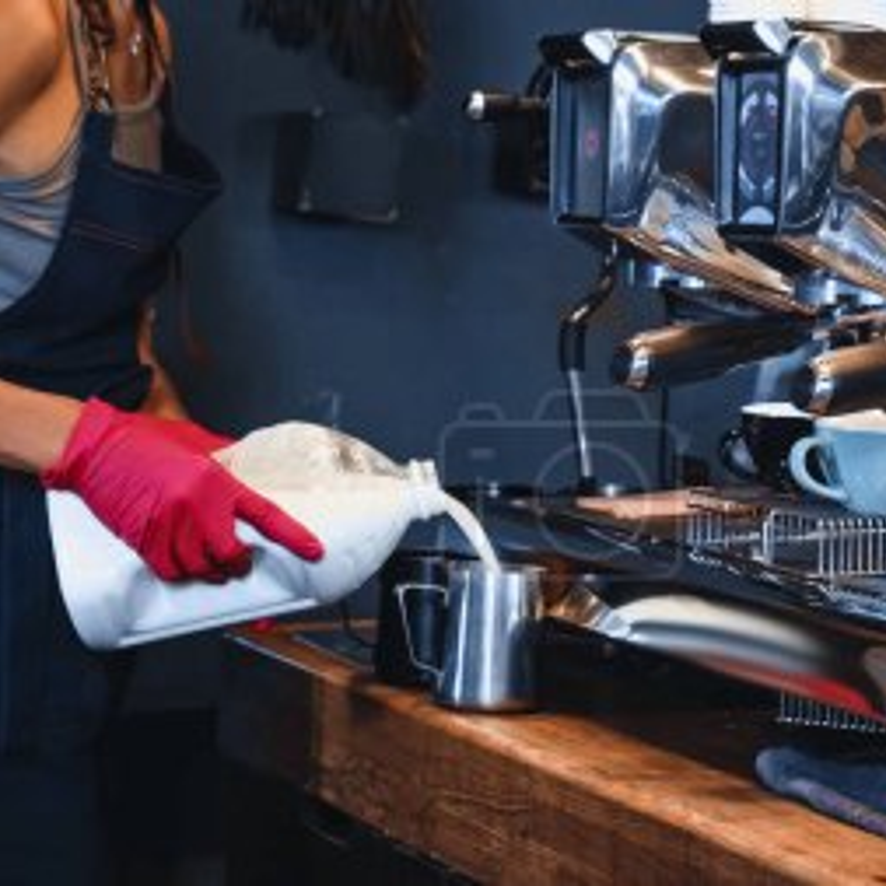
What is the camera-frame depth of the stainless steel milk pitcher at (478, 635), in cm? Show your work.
Edges: (472, 559), (471, 711)
True size parallel to the image plane ≈ 10.1 cm
Size in the image = √((472 − 471)² + (711 − 559)²) = 152 px
Focal length ≈ 3240 px
Distance from the camera = focal length × true size / size in the image = 3240 × 10.1 / 152 = 215.3 cm
